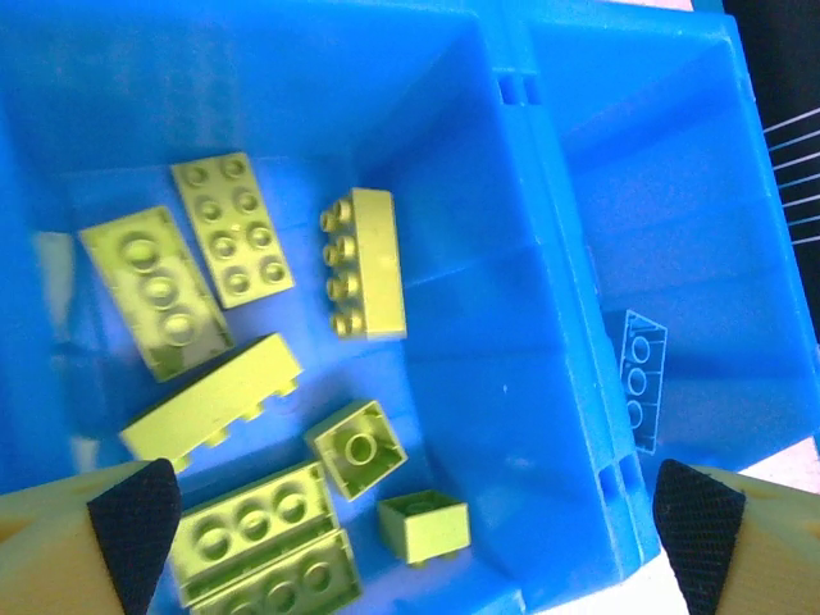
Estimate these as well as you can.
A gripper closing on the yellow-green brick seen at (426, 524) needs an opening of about four centimetres.
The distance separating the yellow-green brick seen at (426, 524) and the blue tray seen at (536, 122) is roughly seventeen centimetres.
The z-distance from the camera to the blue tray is seventeen centimetres.
